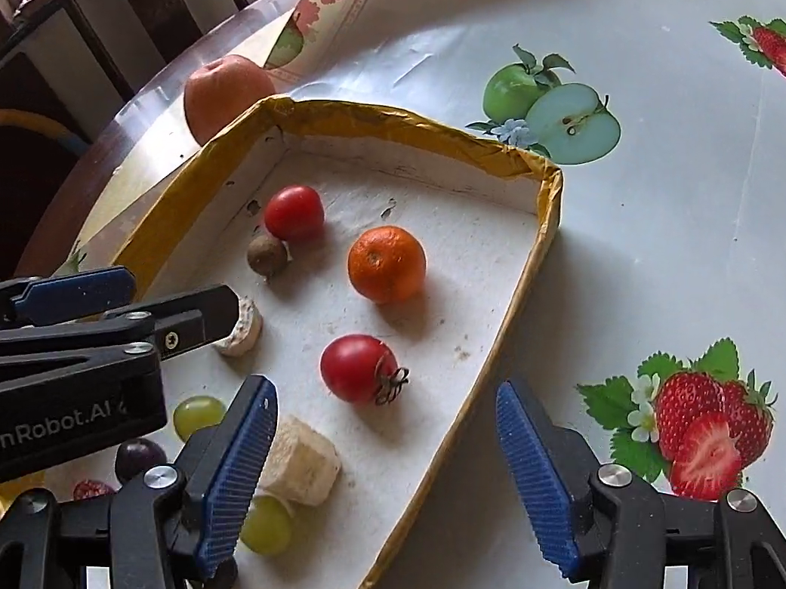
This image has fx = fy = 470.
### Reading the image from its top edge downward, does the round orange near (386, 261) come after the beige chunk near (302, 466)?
no

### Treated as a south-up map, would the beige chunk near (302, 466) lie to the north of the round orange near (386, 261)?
yes

